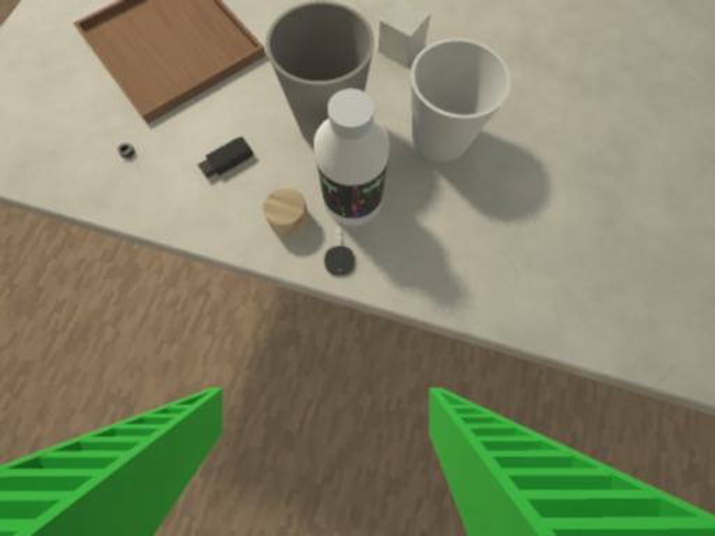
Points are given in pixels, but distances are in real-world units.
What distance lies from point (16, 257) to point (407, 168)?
127.6 cm

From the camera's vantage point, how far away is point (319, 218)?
357 mm

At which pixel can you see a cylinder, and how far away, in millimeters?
(286, 212), 329 millimeters

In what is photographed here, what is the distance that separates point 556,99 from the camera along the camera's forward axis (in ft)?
1.311

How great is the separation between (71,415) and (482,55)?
120.2cm

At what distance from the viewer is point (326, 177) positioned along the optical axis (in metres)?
0.290

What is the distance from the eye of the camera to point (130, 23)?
1.399 ft

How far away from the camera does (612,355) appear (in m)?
0.320

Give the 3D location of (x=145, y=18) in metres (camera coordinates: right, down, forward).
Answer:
(-0.238, -0.280, 0.428)

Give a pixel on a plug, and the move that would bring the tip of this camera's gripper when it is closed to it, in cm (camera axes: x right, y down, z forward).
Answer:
[226,157], offset (-11.3, -15.7, 22.7)

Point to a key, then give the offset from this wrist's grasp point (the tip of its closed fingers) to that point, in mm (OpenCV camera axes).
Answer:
(340, 257), offset (-4, -60, 206)

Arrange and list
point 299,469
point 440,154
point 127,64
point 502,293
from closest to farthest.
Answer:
1. point 502,293
2. point 440,154
3. point 127,64
4. point 299,469

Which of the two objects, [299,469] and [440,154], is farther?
[299,469]

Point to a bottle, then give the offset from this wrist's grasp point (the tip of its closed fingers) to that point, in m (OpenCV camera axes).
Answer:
[352,158], offset (0.008, -0.127, 0.128)

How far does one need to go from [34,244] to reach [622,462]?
1.710m

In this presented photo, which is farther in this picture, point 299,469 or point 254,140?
point 299,469

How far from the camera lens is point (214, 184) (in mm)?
368

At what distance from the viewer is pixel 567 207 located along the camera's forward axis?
1.186ft

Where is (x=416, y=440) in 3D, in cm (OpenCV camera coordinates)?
(15.0, 43.6, 96.2)

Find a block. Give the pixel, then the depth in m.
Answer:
(402, 32), 0.379 m

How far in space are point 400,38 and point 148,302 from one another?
985 millimetres

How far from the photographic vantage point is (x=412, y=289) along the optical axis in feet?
1.104

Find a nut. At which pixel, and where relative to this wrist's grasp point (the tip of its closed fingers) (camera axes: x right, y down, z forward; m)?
(123, 148), offset (-0.220, -0.169, 0.240)
